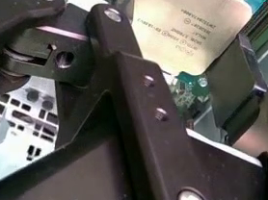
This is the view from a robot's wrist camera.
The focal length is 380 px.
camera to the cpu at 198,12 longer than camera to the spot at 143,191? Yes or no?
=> Yes.
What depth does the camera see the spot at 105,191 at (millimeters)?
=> Approx. 67 millimeters.
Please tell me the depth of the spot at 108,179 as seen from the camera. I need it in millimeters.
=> Approx. 69 millimeters.
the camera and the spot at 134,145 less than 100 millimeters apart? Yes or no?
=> Yes.
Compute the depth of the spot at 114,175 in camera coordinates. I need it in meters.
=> Approx. 0.071 meters.
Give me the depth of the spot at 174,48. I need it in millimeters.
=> Approx. 150 millimeters.
